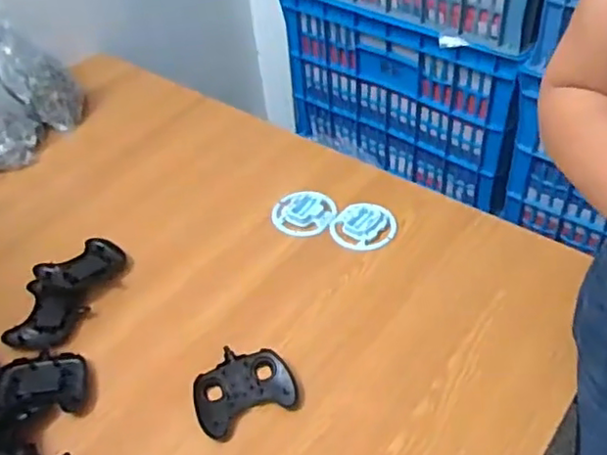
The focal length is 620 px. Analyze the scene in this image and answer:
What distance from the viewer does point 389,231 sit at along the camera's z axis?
3.315 feet

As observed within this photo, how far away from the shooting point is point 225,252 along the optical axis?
3.414 ft

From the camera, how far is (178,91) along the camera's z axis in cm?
150.8

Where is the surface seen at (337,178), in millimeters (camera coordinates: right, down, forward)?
(62, -89, 1126)

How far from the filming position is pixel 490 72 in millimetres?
1245

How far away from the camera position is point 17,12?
174.6cm

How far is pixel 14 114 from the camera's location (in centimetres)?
134.8

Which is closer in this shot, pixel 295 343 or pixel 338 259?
pixel 295 343

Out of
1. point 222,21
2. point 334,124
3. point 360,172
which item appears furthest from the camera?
point 222,21

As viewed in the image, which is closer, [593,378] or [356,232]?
[593,378]

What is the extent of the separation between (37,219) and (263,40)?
1.25 metres

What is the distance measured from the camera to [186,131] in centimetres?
131.9

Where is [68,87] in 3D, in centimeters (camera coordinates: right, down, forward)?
(-51.1, -30.4, 136.4)

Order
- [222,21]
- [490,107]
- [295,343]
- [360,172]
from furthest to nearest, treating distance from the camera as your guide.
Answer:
[222,21]
[490,107]
[360,172]
[295,343]

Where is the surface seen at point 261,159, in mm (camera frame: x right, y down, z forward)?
(-81, -131, 1203)

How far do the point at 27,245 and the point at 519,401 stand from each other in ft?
2.77

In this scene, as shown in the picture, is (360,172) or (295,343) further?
(360,172)

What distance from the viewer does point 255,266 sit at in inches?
39.52

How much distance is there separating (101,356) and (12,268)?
11.00 inches

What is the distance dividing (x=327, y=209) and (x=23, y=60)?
32.00 inches

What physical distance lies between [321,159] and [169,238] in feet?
1.05

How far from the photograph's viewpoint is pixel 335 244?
3.308 feet

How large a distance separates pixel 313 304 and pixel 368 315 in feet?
0.29
